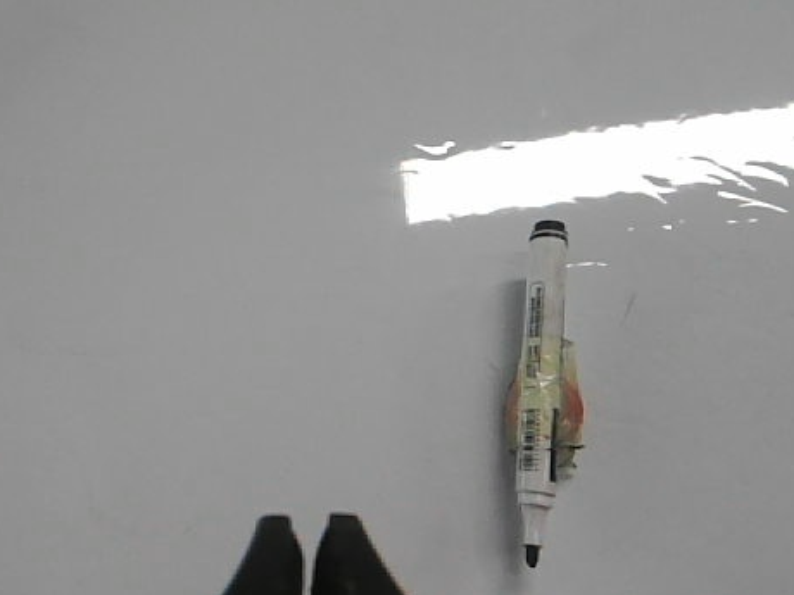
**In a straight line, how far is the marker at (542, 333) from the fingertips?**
The marker at (542, 333) is 23.6 cm away.

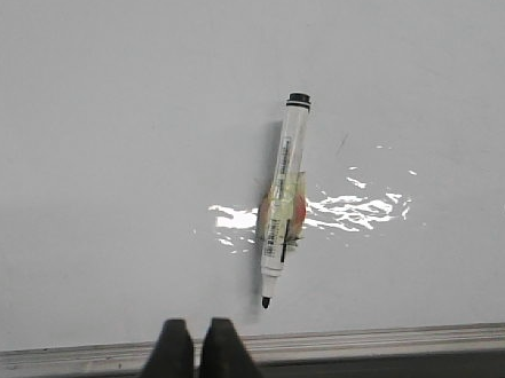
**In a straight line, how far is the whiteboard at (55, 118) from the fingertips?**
The whiteboard at (55, 118) is 28.6 cm away.

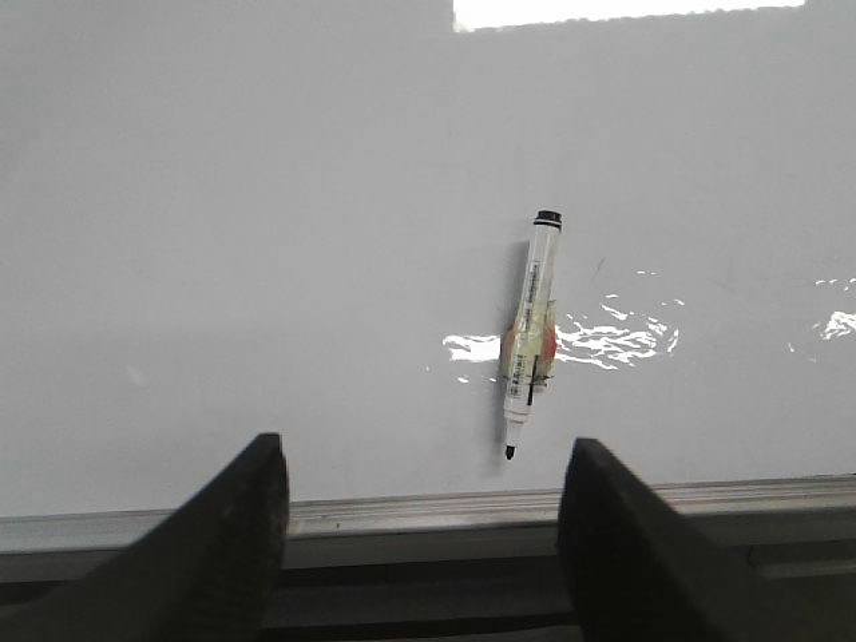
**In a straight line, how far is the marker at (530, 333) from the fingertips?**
The marker at (530, 333) is 24.5 cm away.

